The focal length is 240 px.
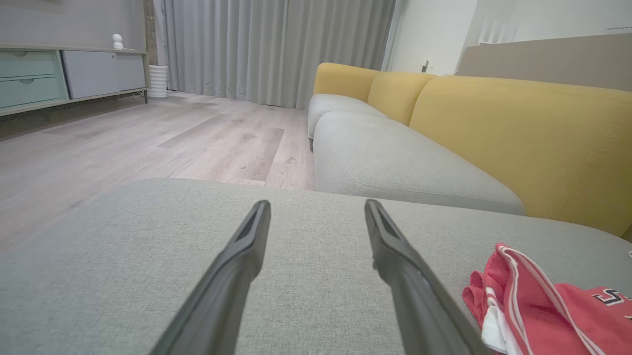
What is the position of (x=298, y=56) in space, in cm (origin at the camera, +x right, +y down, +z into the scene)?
(-23.0, -182.6, 331.1)

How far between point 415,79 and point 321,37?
2.103m

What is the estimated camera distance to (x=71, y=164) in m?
1.142

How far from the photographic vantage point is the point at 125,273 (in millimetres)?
229

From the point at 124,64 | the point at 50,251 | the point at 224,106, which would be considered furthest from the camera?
the point at 224,106

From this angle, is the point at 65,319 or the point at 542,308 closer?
the point at 65,319

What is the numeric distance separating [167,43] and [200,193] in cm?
376.2

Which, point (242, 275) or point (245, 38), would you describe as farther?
point (245, 38)

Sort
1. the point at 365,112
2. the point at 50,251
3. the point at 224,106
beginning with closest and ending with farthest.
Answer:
1. the point at 50,251
2. the point at 365,112
3. the point at 224,106

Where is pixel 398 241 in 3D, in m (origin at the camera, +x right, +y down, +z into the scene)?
(0.028, 0.018, 0.082)

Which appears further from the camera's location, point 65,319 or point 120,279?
point 120,279

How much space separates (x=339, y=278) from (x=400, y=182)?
0.447 metres

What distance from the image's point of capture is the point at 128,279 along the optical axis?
0.224 metres

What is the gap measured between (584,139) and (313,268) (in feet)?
2.656

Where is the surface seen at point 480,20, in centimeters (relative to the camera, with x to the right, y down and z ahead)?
(109.3, -111.5, 154.0)

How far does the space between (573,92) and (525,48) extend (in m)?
0.658

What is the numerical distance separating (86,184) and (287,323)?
1275 millimetres

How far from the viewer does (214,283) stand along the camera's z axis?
0.067m

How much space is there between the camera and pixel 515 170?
2.568 feet

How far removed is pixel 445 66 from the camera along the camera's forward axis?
1.827m

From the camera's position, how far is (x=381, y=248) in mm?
83

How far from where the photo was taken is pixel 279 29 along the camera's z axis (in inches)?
124.19

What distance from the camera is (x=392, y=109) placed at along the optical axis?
1.912 metres
